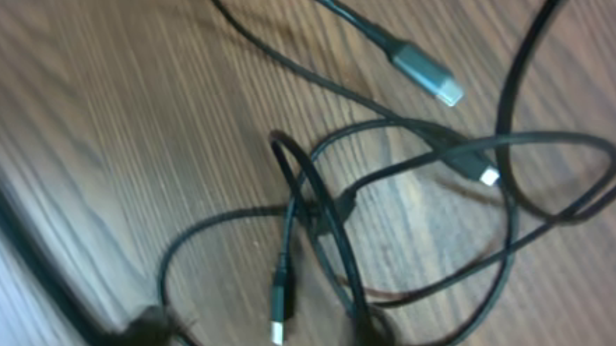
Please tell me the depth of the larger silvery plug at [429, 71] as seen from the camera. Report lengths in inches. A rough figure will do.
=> 10 in
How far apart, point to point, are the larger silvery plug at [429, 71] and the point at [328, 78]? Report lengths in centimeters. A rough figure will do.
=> 6 cm
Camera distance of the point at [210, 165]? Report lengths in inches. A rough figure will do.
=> 10 in
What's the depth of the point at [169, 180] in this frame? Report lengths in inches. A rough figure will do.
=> 10 in
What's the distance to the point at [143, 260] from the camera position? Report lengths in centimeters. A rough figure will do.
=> 26 cm
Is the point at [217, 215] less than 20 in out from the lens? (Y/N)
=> Y
